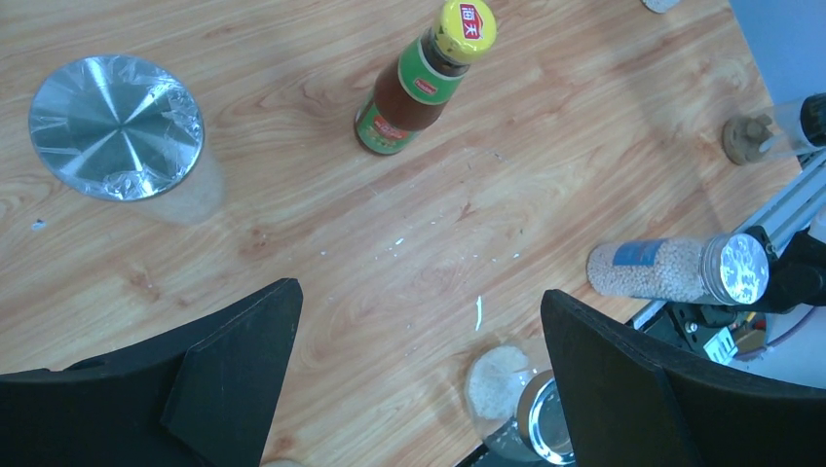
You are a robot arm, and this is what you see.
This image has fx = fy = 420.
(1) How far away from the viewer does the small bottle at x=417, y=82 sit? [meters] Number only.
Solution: 0.258
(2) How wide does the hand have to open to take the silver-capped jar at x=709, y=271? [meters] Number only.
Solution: 0.056
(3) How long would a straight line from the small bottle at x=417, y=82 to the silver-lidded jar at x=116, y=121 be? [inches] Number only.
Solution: 6.3
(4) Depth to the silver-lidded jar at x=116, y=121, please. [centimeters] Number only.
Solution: 19.0
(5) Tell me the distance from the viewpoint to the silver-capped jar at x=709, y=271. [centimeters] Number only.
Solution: 33.2
